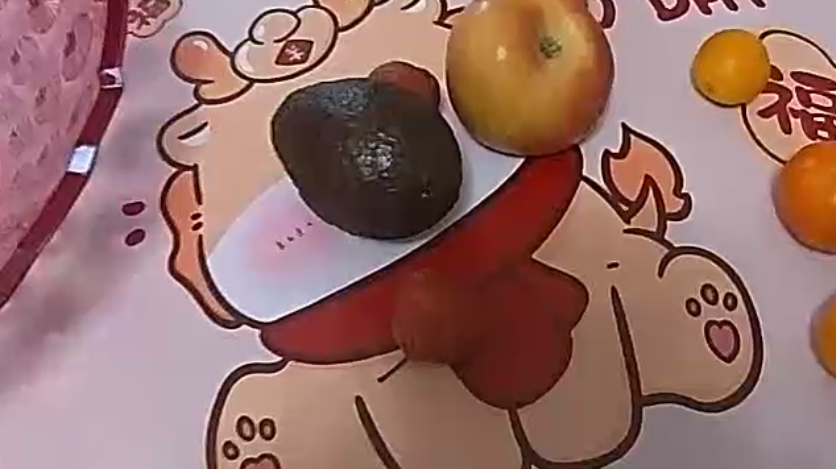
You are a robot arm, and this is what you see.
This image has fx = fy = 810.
Q: If paper is unrolled rightward across the image from beyond both, which of the dark avocado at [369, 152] or the red-yellow apple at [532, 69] vanishes under it second?
A: the red-yellow apple
Q: If I put my fingers on the left side of the dark avocado, from the camera's view, are they between the dark avocado and the red-yellow apple?
A: no
